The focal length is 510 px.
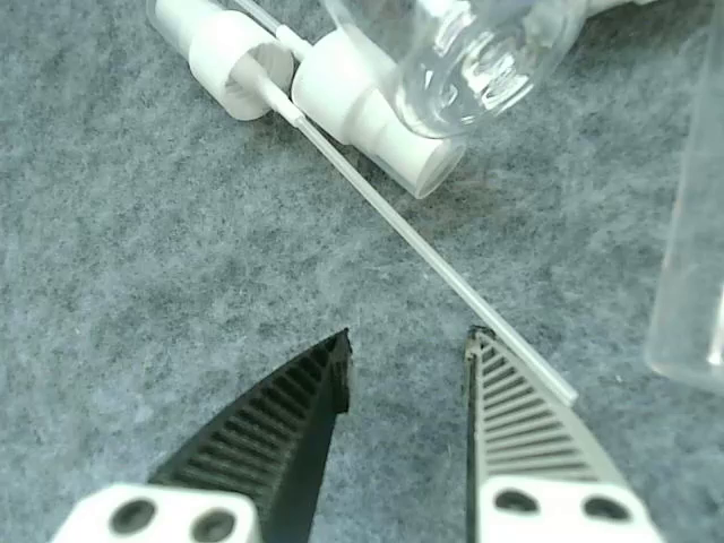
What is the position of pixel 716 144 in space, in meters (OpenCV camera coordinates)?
(0.078, -0.028, 0.113)

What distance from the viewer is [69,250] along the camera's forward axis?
166 mm

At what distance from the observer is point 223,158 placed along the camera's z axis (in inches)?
5.89

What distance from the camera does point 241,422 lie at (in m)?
0.097

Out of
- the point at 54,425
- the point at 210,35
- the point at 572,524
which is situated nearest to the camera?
the point at 572,524

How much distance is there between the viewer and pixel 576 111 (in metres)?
0.122

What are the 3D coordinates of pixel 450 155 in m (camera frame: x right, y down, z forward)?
(0.022, -0.029, 0.126)

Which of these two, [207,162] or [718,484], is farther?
[207,162]

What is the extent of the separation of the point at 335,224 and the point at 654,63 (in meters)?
0.085

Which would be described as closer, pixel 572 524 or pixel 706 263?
pixel 572 524

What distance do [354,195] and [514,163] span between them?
0.136ft

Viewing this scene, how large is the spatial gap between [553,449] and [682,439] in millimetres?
45

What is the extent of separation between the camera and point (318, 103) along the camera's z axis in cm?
12.4

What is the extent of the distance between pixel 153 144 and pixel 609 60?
0.128m

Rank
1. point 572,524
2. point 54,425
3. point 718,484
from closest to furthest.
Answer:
point 572,524 → point 718,484 → point 54,425

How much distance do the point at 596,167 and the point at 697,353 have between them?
4.7 centimetres

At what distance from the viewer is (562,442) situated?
0.089 m

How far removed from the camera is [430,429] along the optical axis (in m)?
0.129

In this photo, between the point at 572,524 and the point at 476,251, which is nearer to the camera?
the point at 572,524

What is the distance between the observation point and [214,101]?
151 mm

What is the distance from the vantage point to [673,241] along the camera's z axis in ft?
0.375

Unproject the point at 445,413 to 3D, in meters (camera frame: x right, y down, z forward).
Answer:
(0.021, 0.036, 0.128)
